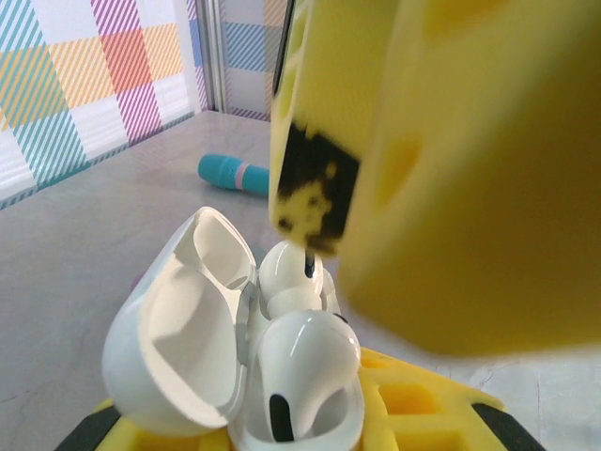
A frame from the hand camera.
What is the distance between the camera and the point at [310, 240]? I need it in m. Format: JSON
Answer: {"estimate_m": 0.067}
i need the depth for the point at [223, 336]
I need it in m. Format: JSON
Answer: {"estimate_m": 0.064}
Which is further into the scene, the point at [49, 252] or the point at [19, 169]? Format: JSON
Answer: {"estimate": "point at [19, 169]"}
